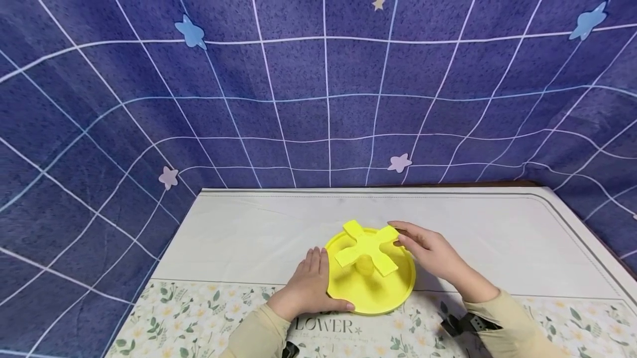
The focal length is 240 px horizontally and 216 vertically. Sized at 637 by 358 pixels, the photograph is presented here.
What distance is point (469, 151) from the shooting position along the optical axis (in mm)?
580

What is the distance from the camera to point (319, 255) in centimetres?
51.6

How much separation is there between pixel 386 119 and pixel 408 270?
358mm

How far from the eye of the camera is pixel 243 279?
51.2 centimetres

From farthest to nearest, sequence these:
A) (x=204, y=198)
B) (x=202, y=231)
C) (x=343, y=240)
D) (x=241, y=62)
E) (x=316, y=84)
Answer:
(x=204, y=198), (x=202, y=231), (x=343, y=240), (x=316, y=84), (x=241, y=62)

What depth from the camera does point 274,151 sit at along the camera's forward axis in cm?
58.3

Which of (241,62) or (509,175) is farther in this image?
(509,175)

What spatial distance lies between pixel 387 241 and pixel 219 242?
16.01 inches

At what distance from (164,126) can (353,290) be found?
569mm

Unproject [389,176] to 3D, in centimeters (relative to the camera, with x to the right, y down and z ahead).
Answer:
(18.0, -0.6, 65.9)

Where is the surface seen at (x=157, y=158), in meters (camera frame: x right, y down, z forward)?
(-0.401, -0.054, 0.568)

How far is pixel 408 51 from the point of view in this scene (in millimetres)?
382

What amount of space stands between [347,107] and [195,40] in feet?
0.959

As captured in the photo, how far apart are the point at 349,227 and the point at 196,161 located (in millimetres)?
456

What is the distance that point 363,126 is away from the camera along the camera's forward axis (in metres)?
0.529

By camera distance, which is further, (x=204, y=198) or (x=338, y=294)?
(x=204, y=198)

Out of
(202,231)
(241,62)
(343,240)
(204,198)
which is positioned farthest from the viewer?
(204,198)

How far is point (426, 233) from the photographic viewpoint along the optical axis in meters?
0.405

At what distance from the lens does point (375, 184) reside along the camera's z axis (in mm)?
696

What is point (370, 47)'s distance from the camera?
0.393 metres

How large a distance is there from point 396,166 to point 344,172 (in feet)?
0.446

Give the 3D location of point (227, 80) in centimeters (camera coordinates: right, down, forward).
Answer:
(-17.7, -20.1, 43.4)

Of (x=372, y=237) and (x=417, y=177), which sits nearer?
(x=372, y=237)
